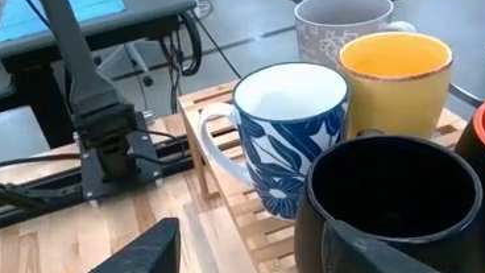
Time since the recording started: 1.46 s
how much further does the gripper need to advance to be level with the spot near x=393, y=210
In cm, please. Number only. 15.3
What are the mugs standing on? a slatted wooden rack
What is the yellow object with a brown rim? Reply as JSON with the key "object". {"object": "mug"}
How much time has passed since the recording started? 1.46 s
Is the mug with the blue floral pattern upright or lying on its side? The mug with the blue floral pattern is standing upright.
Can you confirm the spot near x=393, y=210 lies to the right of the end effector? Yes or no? Yes.
